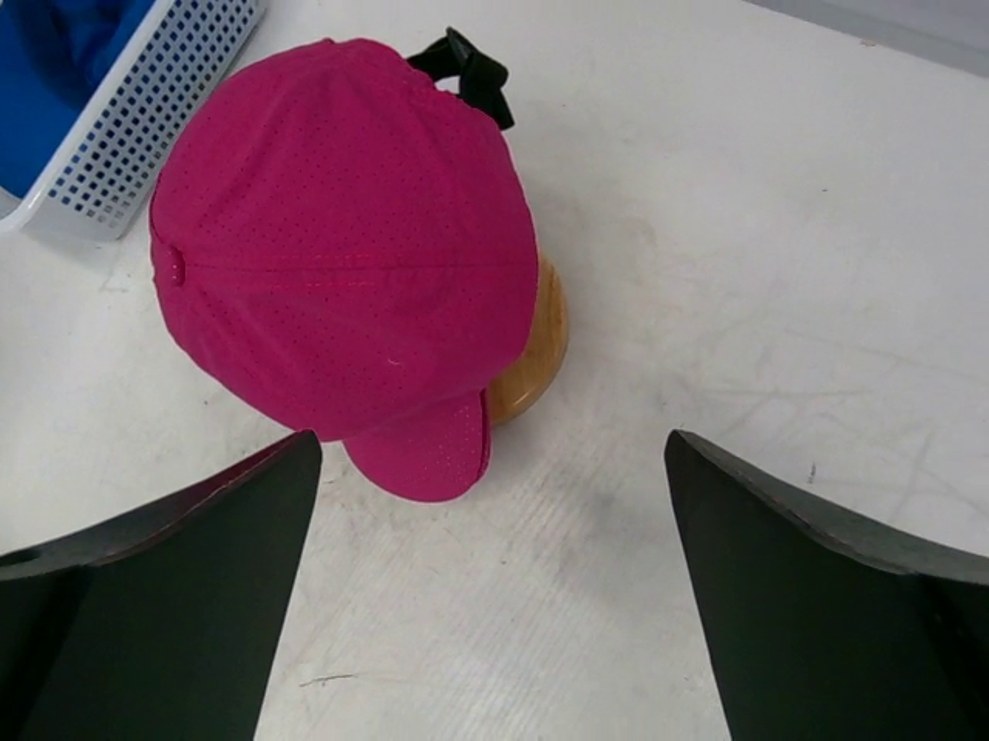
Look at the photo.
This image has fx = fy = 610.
> If a person looks straight into the lens, is the pink hat on their left side relative to the wooden disc?
no
> The arm must reach the wooden disc, starting from the pink hat; which direction across the image is that, left or right?
right
> When rendering a z-buffer whose values increase with distance from the camera, which has the smaller value, the pink hat or the pink brim?
the pink hat
> A robot must accept the correct claim about distance to the camera. Which does it accept: the pink brim is nearer or the pink hat is nearer?
the pink hat is nearer
